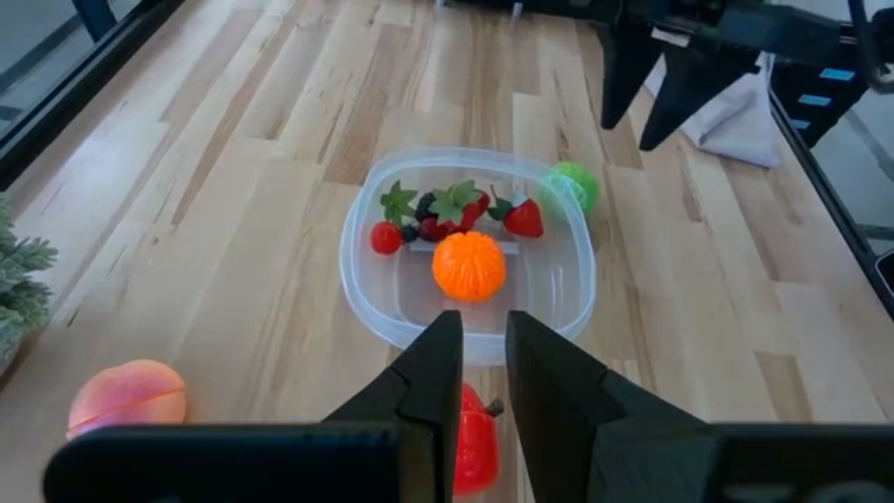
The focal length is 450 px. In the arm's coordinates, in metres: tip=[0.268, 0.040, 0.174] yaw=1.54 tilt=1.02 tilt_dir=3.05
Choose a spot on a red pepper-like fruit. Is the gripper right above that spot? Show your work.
Red pepper-like fruit: at (477, 442)
Where the gripper would land: (437, 495)
Offset right in the image ≈ 0.018 m
Offset up in the image ≈ 0.019 m
Image right, in the arm's axes = (cos(yaw), sin(yaw)) = (cos(1.54), sin(1.54)) = (0.031, 1.000)
Image up, in the arm's axes = (-sin(yaw), cos(yaw)) = (-1.000, 0.031)
Move = offset right × image right + offset up × image up = 0.018 × (0.031, 1.000) + 0.019 × (-1.000, 0.031) = (-0.018, 0.019) m
Target = tip + move = (0.268, 0.040) + (-0.018, 0.019) = (0.250, 0.059) m
Length of the move = √((-0.018)² + 0.019²) = 0.026 m
Lined up (within 0.02 m)? 0.026 ≥ 0.02, so no
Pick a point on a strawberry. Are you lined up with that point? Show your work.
Strawberry: at (520, 217)
Where the gripper would land: (437, 495)
Offset right in the image ≈ 0.060 m
Offset up in the image ≈ 0.194 m
Image right, in the arm's axes = (cos(yaw), sin(yaw)) = (cos(1.54), sin(1.54)) = (0.031, 1.000)
Image up, in the arm's axes = (-sin(yaw), cos(yaw)) = (-1.000, 0.031)
Move = offset right × image right + offset up × image up = 0.060 × (0.031, 1.000) + 0.194 × (-1.000, 0.031) = (-0.192, 0.066) m
Target = tip + move = (0.268, 0.040) + (-0.192, 0.066) = (0.076, 0.106) m
Length of the move = √((-0.192)² + 0.066²) = 0.203 m
Lined up (within 0.02 m)? 0.203 ≥ 0.02, so no
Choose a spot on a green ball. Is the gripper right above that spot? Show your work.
Green ball: at (569, 179)
Where the gripper would land: (437, 495)
Offset right in the image ≈ 0.102 m
Offset up in the image ≈ 0.228 m
Image right, in the arm's axes = (cos(yaw), sin(yaw)) = (cos(1.54), sin(1.54)) = (0.031, 1.000)
Image up, in the arm's axes = (-sin(yaw), cos(yaw)) = (-1.000, 0.031)
Move = offset right × image right + offset up × image up = 0.102 × (0.031, 1.000) + 0.228 × (-1.000, 0.031) = (-0.225, 0.109) m
Target = tip + move = (0.268, 0.040) + (-0.225, 0.109) = (0.043, 0.149) m
Length of the move = √((-0.225)² + 0.109²) = 0.250 m
Lined up (within 0.02 m)? 0.250 ≥ 0.02, so no
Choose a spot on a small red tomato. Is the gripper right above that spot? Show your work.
Small red tomato: at (386, 238)
Where the gripper would land: (437, 495)
Offset right in the image ≈ -0.043 m
Offset up in the image ≈ 0.171 m
Image right, in the arm's axes = (cos(yaw), sin(yaw)) = (cos(1.54), sin(1.54)) = (0.031, 1.000)
Image up, in the arm's axes = (-sin(yaw), cos(yaw)) = (-1.000, 0.031)
Move = offset right × image right + offset up × image up = -0.043 × (0.031, 1.000) + 0.171 × (-1.000, 0.031) = (-0.172, -0.038) m
Target = tip + move = (0.268, 0.040) + (-0.172, -0.038) = (0.096, 0.002) m
Length of the move = √((-0.172)² + (-0.038)²) = 0.176 m
Lined up (within 0.02 m)? 0.176 ≥ 0.02, so no
